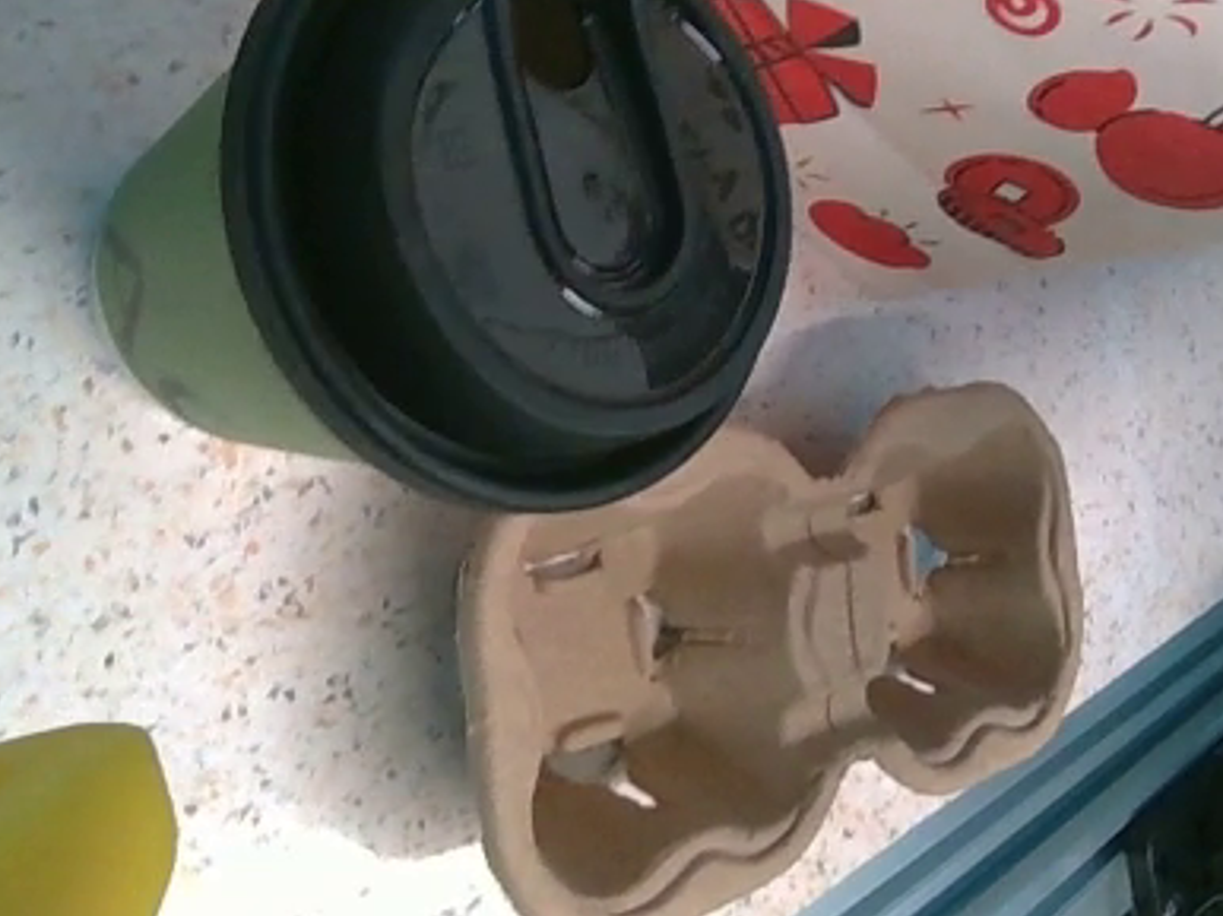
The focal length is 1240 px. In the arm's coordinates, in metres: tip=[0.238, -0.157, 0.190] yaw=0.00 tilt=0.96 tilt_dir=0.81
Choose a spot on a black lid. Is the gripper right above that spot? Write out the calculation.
Black lid: at (511, 213)
Spot straight below the gripper: (46, 641)
Gap right in the image ≈ 0.016 m
Gap up in the image ≈ 0.059 m
Image right, in the arm's axes = (cos(yaw), sin(yaw)) = (cos(0.00), sin(0.00)) = (1.000, 0.000)
Image up, in the arm's axes = (-sin(yaw), cos(yaw)) = (0.000, 1.000)
Move = gap right · image right + gap up · image up = 0.016 · (1.000, 0.000) + 0.059 · (0.000, 1.000) = (0.016, 0.059) m
Goal = tip + move = (0.238, -0.157) + (0.016, 0.059) = (0.254, -0.098) m
Length of the move = √(0.016² + 0.059²) = 0.061 m
Lined up (within 0.02 m)? 0.061 ≥ 0.02, so no
